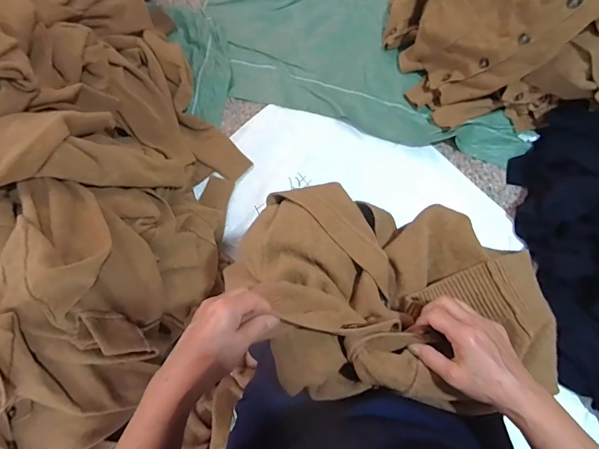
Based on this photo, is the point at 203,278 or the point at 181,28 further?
the point at 181,28

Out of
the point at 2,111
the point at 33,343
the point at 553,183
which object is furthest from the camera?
the point at 553,183

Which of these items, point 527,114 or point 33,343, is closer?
point 33,343

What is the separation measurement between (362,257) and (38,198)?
55.7cm

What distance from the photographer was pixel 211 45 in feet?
3.784

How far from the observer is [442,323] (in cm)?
45.2

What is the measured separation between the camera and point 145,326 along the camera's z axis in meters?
0.731

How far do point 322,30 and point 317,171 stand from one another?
431mm

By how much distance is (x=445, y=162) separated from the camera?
106.2 centimetres

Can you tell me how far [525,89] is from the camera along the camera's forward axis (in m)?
1.009

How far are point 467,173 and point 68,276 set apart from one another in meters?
0.932

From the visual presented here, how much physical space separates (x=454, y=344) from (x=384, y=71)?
0.904 metres

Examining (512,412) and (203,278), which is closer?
(512,412)

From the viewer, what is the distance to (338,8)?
3.862 feet

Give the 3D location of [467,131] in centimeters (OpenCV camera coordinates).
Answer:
(45.2, -25.0, 107.5)

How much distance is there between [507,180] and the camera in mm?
1032

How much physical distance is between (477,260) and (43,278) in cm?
62.1

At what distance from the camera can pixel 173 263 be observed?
828 mm

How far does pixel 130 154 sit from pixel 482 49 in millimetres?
836

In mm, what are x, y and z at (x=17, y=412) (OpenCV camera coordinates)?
(-491, 329, 697)

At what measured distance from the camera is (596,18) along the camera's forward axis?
80.7 cm

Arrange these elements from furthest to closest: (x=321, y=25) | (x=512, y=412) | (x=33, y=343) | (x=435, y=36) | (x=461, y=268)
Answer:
(x=321, y=25)
(x=435, y=36)
(x=33, y=343)
(x=461, y=268)
(x=512, y=412)

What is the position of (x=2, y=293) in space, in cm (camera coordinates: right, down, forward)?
(-45.3, 10.5, 60.9)
